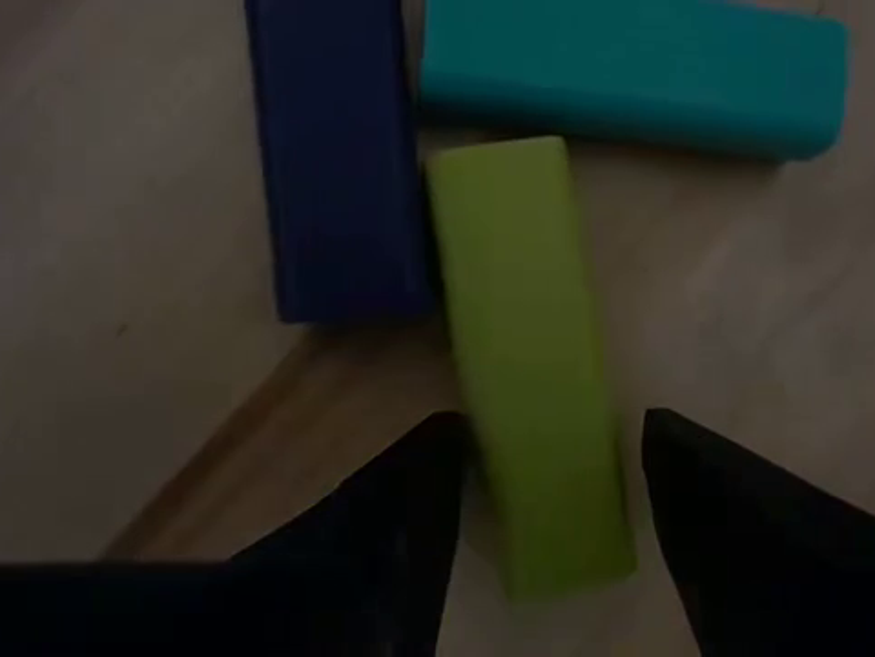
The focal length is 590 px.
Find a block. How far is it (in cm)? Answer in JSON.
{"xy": [520, 302], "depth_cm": 9.7}
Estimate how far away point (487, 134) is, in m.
0.11
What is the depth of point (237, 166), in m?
0.10
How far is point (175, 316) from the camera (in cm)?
10.1
